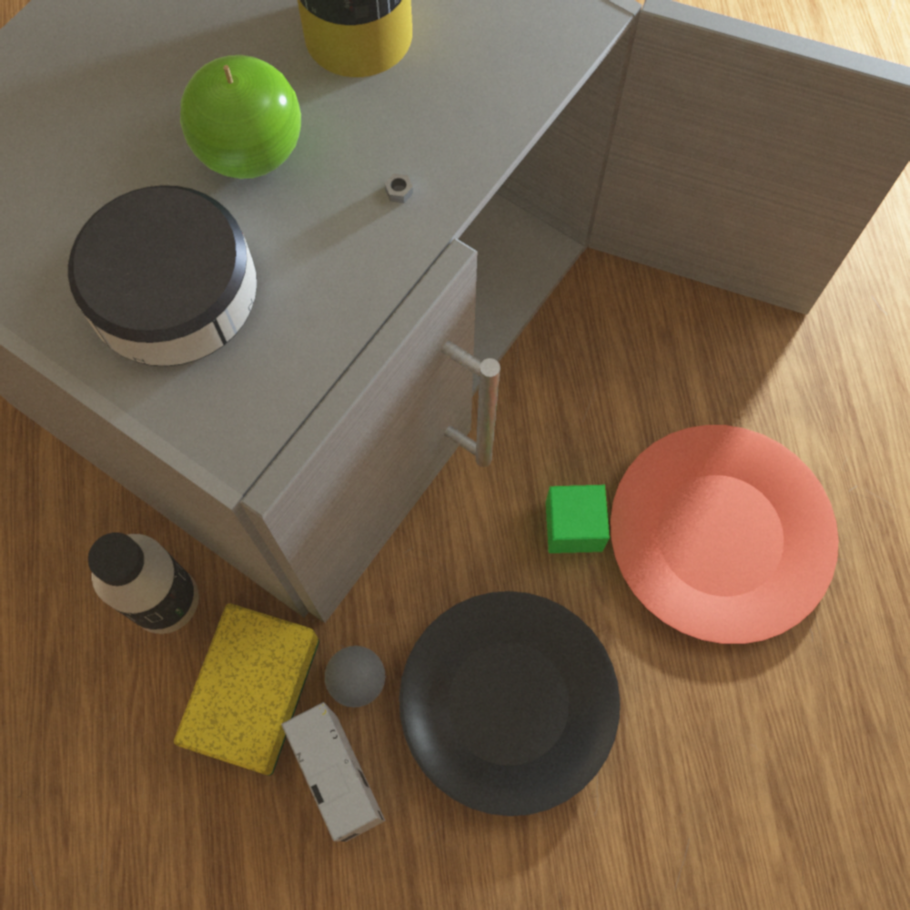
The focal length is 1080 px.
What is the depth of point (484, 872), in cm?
69.3
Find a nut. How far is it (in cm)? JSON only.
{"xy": [399, 181], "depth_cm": 56.3}
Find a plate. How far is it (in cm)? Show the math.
Location: (724, 534)
Edge pixels: (611, 534), (836, 534)
Span in the image = 836 − 611 = 225 px
Physical span ≈ 15.6 cm
Depth = focal length × physical span ÷ span in the image = 1080 × 15.6 ÷ 225 = 74.9 cm
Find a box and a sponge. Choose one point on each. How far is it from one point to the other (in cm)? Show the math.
Box: pixel (333, 773), depth ≈ 63.8 cm
Sponge: pixel (247, 689), depth ≈ 69.7 cm
Gap across the image ≈ 7.2 cm
Depth gap = 69.7 − 63.8 = 5.9 cm
Distance = √(gap across the image² + depth gap²) = √(7.2² + 5.9²) = 9.3 cm
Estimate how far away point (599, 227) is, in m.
0.81
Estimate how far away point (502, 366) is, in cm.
81.3
